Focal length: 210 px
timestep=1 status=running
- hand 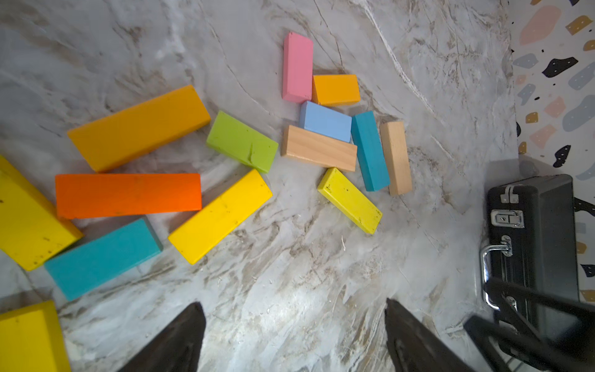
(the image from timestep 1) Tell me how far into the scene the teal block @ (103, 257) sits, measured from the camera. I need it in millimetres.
150 mm
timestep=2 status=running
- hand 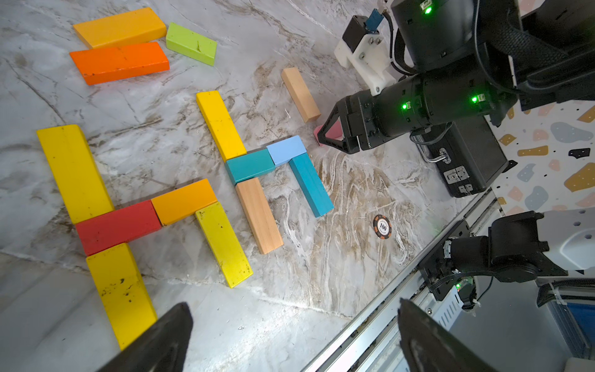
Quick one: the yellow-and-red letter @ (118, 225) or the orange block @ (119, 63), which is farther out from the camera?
the orange block
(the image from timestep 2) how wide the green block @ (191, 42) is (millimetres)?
34 mm
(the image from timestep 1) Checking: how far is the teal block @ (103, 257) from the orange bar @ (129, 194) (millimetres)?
45 mm
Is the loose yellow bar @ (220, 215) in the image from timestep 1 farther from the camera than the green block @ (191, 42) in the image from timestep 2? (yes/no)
no
